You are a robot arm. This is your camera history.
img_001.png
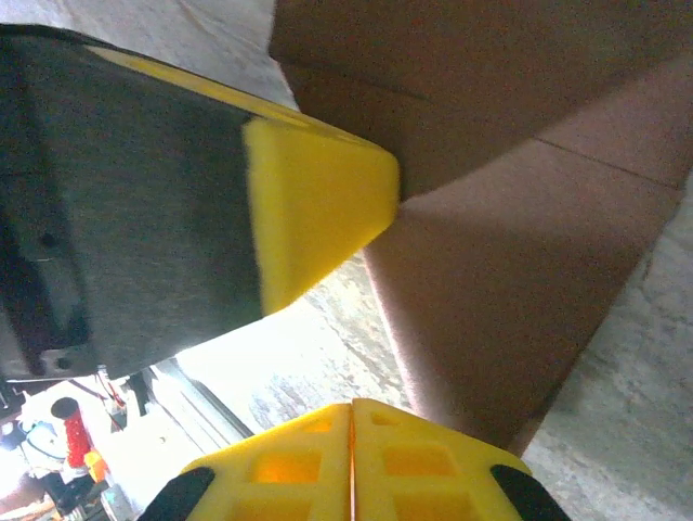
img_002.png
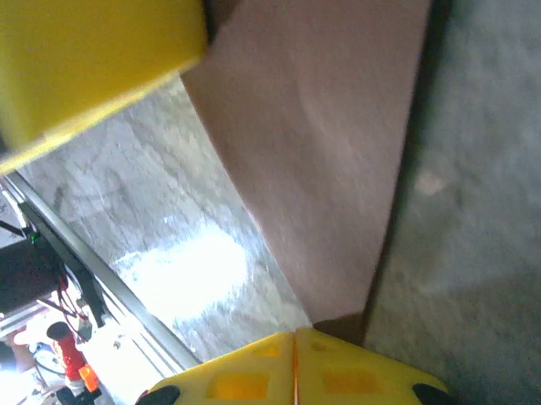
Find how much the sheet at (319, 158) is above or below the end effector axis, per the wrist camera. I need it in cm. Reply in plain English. About 5.3 cm up.
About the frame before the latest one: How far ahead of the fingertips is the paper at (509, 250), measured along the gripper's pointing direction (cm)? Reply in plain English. Close to 0.7 cm.
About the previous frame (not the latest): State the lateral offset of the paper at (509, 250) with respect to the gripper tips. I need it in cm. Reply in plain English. Approximately 3.1 cm to the right.
